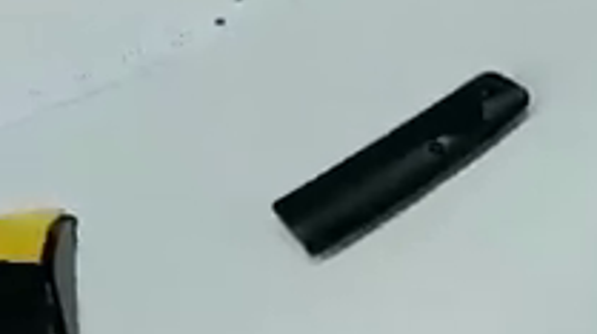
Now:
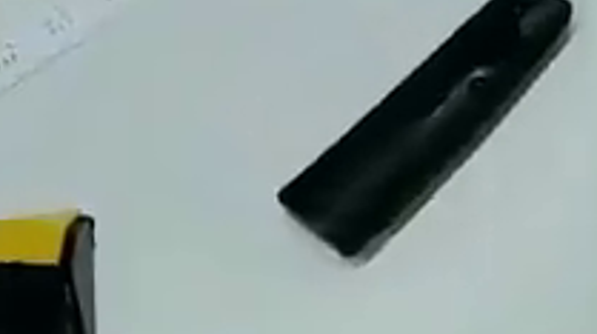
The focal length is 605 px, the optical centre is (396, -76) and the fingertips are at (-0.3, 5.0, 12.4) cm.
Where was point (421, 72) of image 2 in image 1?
[399, 131]
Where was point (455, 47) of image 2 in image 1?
[432, 115]
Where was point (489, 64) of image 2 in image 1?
[451, 134]
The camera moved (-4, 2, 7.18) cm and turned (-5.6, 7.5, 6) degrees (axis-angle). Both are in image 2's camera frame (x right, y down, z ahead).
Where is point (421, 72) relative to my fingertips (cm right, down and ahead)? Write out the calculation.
Match in image 1: (399, 131)
Lens distortion: small
Without the rotation = (399, 131) rotated by (5.6, -7.5, -6) degrees = (339, 71)
Shift in x = 339 - 421 = -82 px
Pixels from centre = 339 - 396 = -57 px
Depth = (focal length * move right - pixels from centre * move ahead) / shift = (605 * (-4) - (-57) * 7.18) / (-82) = (-2420 - (-409.26)) / (-82) = -2010.74 / (-82) = 24.5 cm
Right of the camera = (x - centre x) * depth / focal length = (421 - 396) * 24.5 / 605 = 1.0 cm
Down from the camera = (y - centre y) * depth / focal length = (72 - (-76)) * 24.5 / 605 = 6.0 cm
From the fingertips = (right, down, depth) - fingertips = (1.0, 6.0, 24.5) - (-0.3, 5.0, 12.4) = (1.3, 1.0, 12.1) cm
Between the fingers? no
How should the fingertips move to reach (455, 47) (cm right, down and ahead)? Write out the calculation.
Match in image 1: (432, 115)
Lens distortion: small
Without the rotation = (432, 115) rotated by (5.6, -7.5, -6) degrees = (369, 51)
Shift in x = 369 - 455 = -86 px
Pixels from centre = 369 - 396 = -27 px
Depth = (focal length * move right - pixels from centre * move ahead) / shift = (605 * (-4) - (-27) * 7.18) / (-86) = (-2420 - (-193.86)) / (-86) = -2226.14 / (-86) = 25.9 cm
Right of the camera = (x - centre x) * depth / focal length = (455 - 396) * 25.9 / 605 = 2.5 cm
Down from the camera = (y - centre y) * depth / focal length = (47 - (-76)) * 25.9 / 605 = 5.3 cm
From the fingertips = (right, down, depth) - fingertips = (2.5, 5.3, 25.9) - (-0.3, 5.0, 12.4) = (2.8, 0.3, 13.5) cm
Between the fingers? no
